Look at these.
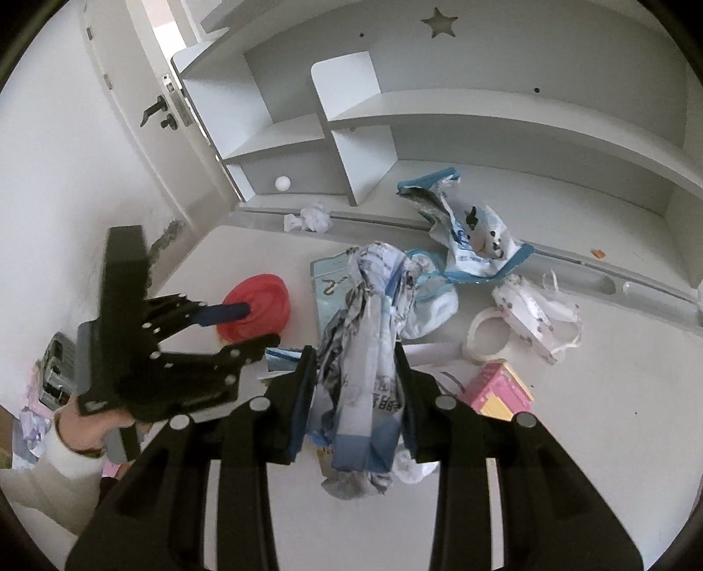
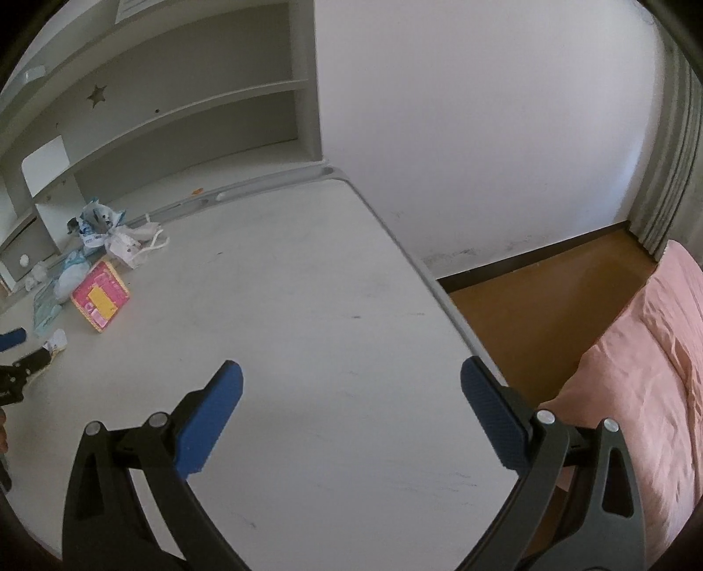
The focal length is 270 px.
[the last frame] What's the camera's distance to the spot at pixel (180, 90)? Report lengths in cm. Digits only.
29.1
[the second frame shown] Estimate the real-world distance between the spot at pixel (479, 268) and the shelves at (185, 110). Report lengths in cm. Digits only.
102.3
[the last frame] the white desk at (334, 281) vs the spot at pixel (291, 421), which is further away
white desk at (334, 281)
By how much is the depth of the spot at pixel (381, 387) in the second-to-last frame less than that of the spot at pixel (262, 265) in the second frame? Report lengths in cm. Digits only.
11.9
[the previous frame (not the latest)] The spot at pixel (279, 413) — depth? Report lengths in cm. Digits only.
7.3
